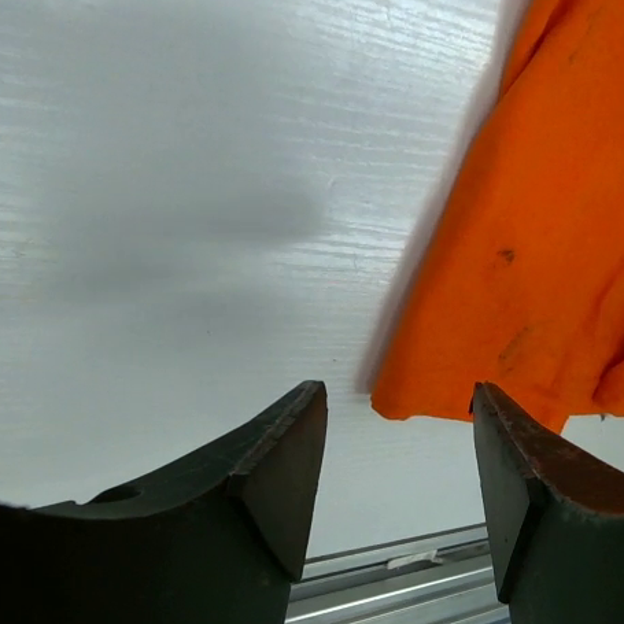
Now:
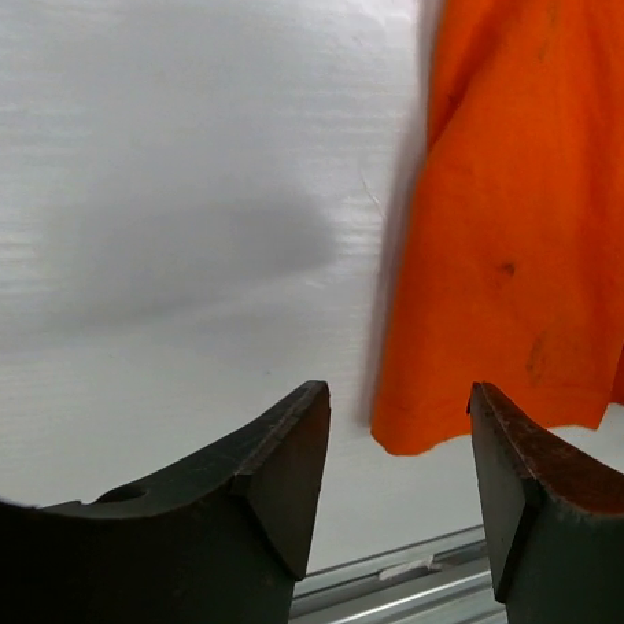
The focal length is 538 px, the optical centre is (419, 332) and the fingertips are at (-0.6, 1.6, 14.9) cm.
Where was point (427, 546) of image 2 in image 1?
[427, 541]
